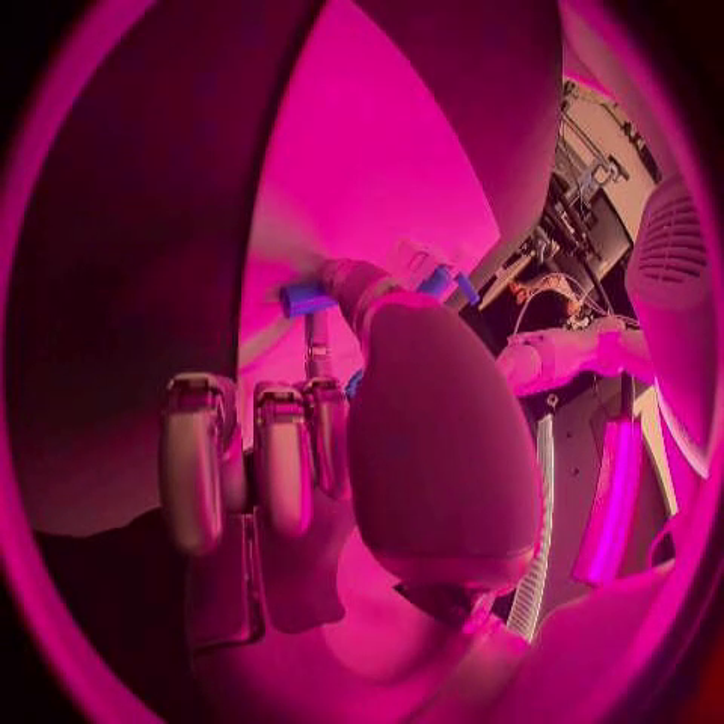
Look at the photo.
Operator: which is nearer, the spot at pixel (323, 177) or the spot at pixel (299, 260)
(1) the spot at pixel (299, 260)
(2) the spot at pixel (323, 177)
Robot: 2
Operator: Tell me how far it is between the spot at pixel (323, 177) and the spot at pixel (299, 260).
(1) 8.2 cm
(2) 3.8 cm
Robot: 2
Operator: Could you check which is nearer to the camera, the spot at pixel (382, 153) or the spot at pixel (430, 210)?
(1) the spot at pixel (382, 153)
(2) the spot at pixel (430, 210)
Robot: 1
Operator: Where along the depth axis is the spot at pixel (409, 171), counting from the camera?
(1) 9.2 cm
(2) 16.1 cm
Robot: 1
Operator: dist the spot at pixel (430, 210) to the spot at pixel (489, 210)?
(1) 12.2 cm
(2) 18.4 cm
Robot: 1
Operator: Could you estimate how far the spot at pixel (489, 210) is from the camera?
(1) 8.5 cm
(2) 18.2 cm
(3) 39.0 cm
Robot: 2
